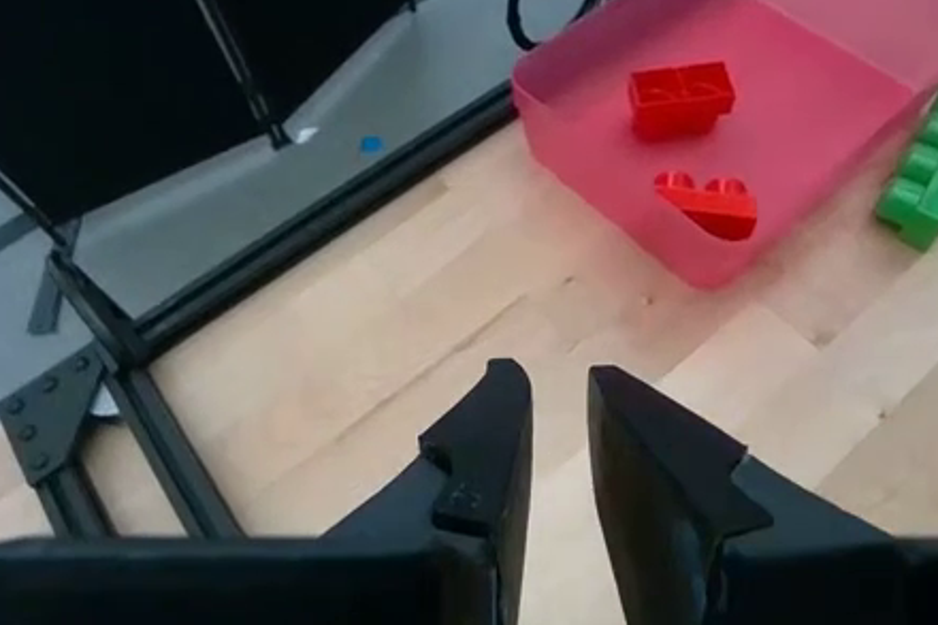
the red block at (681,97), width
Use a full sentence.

The width of the red block at (681,97) is 4.5 cm.

